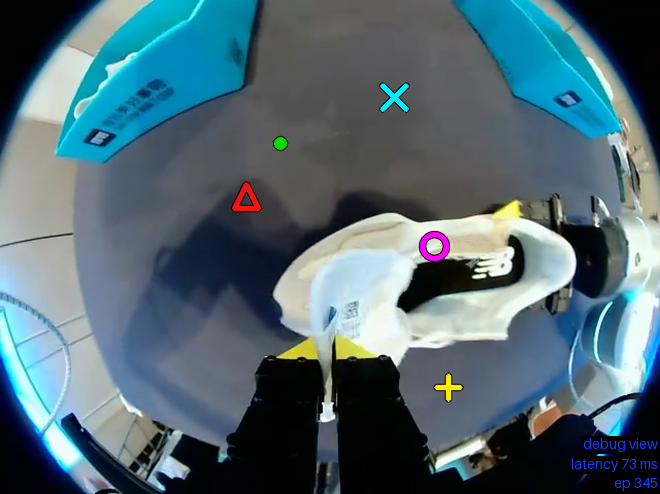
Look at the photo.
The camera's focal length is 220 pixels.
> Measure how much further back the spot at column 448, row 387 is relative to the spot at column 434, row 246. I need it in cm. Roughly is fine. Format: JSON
{"result_cm": 8}
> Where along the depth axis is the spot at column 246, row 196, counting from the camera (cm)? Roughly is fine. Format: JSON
{"result_cm": 23}
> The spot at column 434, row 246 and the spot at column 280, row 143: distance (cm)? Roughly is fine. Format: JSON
{"result_cm": 19}
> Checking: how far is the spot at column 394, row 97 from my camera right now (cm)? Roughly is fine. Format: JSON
{"result_cm": 20}
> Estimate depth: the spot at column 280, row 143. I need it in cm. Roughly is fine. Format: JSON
{"result_cm": 22}
